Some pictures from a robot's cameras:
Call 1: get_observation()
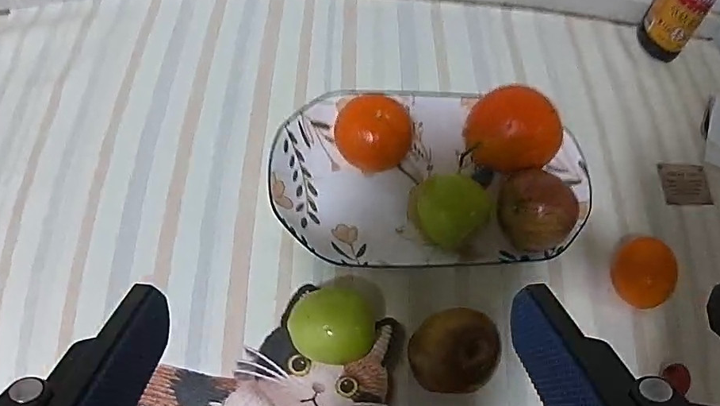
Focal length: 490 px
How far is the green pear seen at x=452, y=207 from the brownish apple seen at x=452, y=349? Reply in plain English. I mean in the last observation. As the crow flies, the green pear seen at x=452, y=207 to the brownish apple seen at x=452, y=349 is 4.1 inches.
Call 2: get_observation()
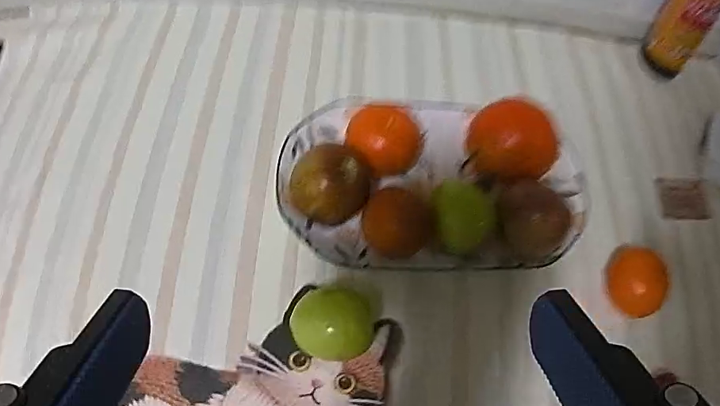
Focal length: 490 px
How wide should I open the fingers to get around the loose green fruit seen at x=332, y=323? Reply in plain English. To grasp the loose green fruit seen at x=332, y=323, the gripper must open about 2.5 inches.
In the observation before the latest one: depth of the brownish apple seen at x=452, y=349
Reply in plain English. The picture puts the brownish apple seen at x=452, y=349 at a depth of 11.6 inches.
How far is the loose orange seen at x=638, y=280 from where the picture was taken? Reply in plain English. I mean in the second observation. The camera is separated from the loose orange seen at x=638, y=280 by 13.5 inches.
